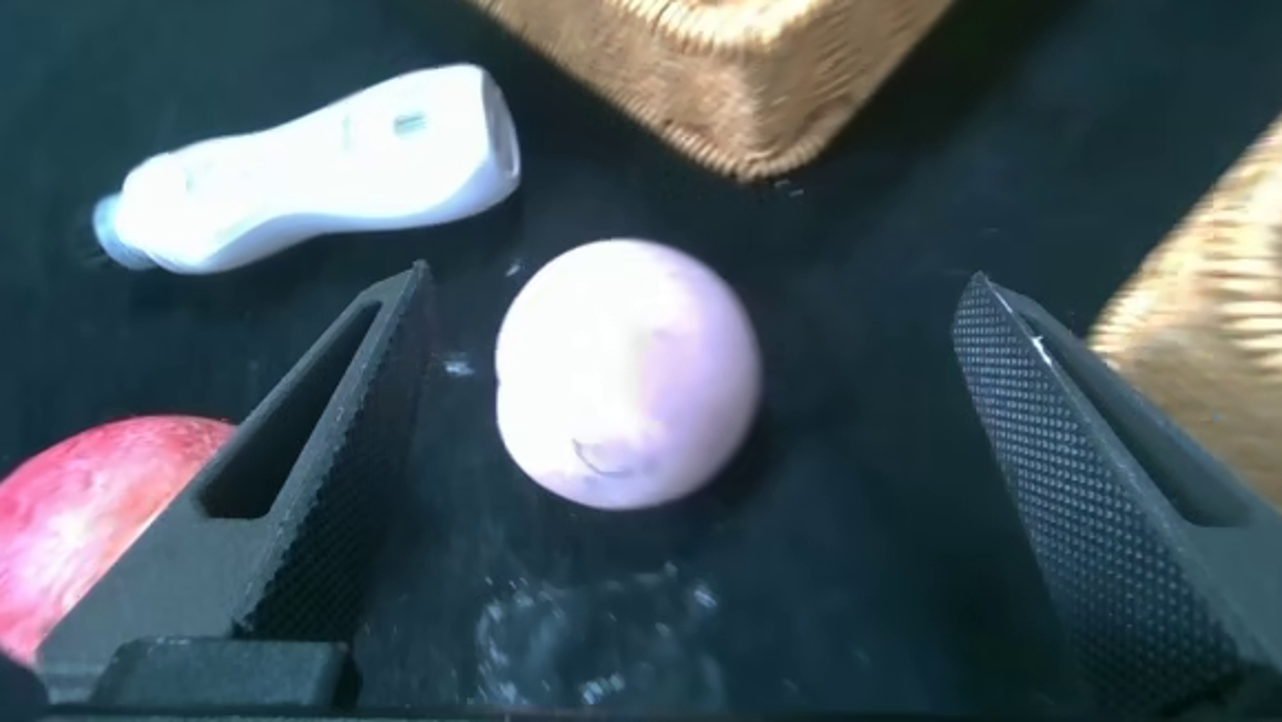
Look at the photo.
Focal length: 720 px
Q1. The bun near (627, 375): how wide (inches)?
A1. 2.5

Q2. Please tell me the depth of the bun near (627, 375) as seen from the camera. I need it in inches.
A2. 6.1

